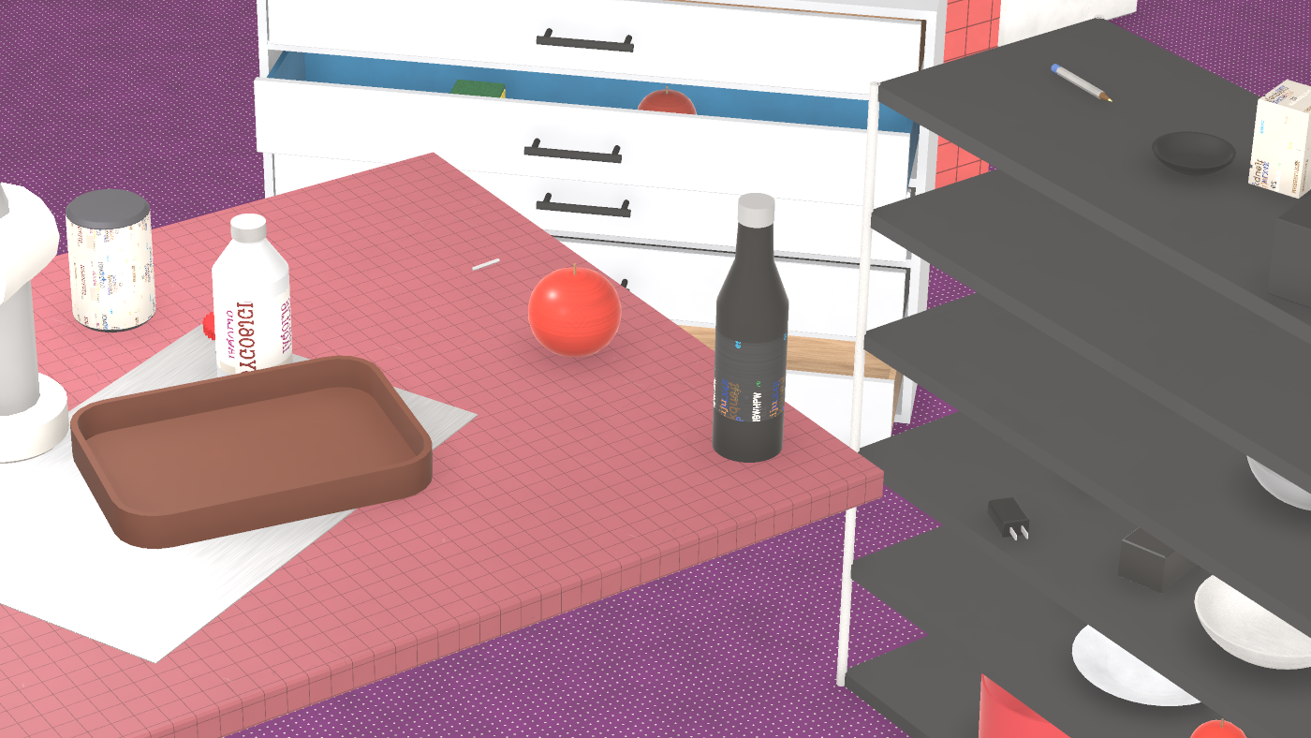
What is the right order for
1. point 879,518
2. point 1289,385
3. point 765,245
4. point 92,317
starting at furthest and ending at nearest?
point 879,518
point 1289,385
point 92,317
point 765,245

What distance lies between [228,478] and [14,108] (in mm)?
2562

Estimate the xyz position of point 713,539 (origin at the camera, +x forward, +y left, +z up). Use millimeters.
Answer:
(2742, -47, -139)

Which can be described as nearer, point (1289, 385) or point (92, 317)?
point (92, 317)

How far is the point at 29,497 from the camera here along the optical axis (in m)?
2.76

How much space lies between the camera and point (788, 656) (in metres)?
3.96

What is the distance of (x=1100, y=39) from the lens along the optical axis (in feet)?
11.96

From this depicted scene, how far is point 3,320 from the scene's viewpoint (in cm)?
276.1

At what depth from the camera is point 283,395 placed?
9.526 feet

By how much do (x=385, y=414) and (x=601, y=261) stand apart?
59.55 inches

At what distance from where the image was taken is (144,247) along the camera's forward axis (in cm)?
298.2

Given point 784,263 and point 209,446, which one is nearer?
point 209,446

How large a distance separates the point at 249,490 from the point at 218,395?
0.449 ft

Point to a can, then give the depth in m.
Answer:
(110, 260), 2.966 m

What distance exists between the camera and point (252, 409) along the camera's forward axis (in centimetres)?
288.4

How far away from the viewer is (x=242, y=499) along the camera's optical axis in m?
2.71

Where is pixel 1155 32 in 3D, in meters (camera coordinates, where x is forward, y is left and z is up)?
(5.554, -0.823, 0.555)

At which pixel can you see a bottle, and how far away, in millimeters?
(251,301), 2870 millimeters

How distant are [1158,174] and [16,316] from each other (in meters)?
1.20
